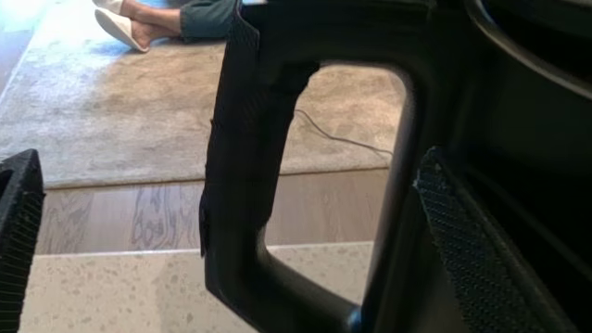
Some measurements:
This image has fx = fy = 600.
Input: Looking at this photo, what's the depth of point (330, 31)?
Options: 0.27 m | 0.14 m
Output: 0.14 m
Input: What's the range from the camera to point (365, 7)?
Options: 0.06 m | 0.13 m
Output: 0.13 m
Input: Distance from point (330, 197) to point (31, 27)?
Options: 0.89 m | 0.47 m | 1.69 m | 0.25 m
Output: 1.69 m
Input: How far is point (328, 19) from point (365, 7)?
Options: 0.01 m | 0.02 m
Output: 0.01 m
